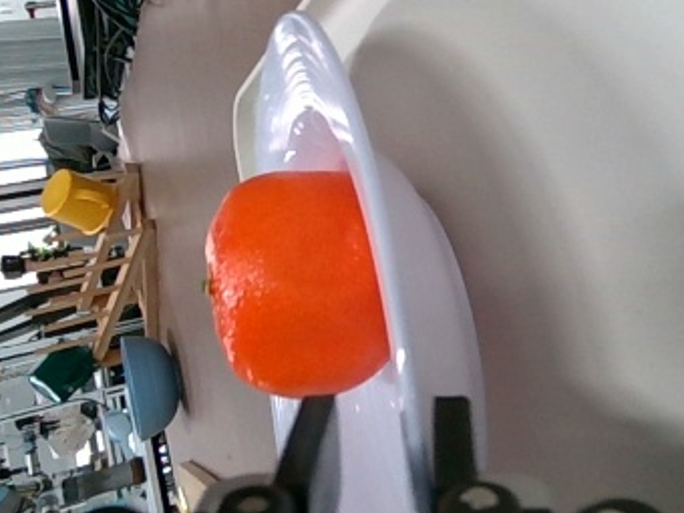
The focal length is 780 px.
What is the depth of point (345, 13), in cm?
28.4
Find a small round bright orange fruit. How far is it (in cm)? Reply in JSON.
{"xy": [290, 256], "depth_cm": 19.3}
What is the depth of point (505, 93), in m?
0.199
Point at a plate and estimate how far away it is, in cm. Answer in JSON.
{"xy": [290, 111], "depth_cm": 23.4}
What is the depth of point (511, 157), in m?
0.201
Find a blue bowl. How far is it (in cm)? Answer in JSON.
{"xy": [151, 371], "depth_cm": 95.3}
